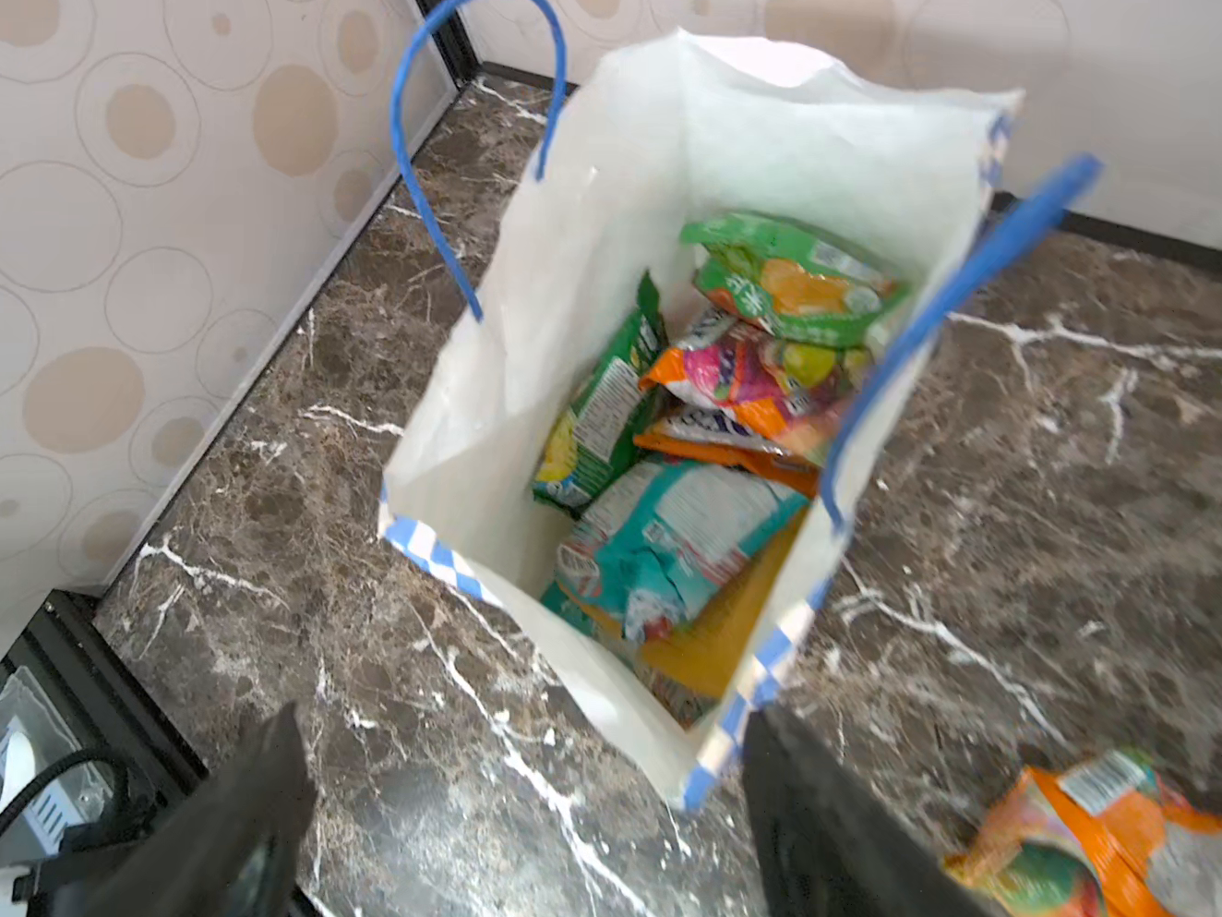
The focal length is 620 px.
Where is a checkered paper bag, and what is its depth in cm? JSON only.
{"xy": [705, 126], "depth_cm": 35.7}
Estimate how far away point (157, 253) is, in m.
0.597
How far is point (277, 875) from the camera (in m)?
0.085
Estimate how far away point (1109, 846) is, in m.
0.308
